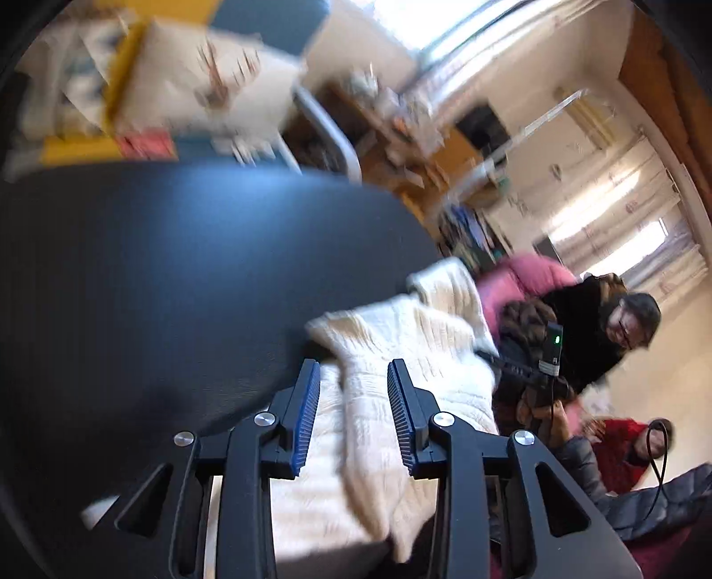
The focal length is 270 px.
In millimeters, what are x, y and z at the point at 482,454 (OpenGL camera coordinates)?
(38, -45, -63)

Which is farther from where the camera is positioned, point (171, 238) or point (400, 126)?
point (400, 126)

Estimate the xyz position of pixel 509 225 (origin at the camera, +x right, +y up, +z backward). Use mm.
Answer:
(1653, 757, -2451)

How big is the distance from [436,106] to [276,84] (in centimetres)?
101.1

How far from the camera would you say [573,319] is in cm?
76.5

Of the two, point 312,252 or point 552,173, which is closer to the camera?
point 312,252

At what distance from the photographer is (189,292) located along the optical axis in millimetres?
230

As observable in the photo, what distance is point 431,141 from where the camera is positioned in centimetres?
112.9

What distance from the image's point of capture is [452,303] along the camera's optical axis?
46.0 centimetres

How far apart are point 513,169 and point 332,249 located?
2852mm

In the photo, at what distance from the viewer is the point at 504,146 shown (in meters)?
1.314

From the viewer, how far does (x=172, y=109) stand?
16.91 inches

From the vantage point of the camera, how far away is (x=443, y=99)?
3.809 ft

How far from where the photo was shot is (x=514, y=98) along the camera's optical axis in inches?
64.15

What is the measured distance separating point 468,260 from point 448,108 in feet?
3.941

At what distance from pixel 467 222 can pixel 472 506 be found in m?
1.718

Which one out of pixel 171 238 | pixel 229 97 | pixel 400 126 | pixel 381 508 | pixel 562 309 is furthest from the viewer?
pixel 400 126
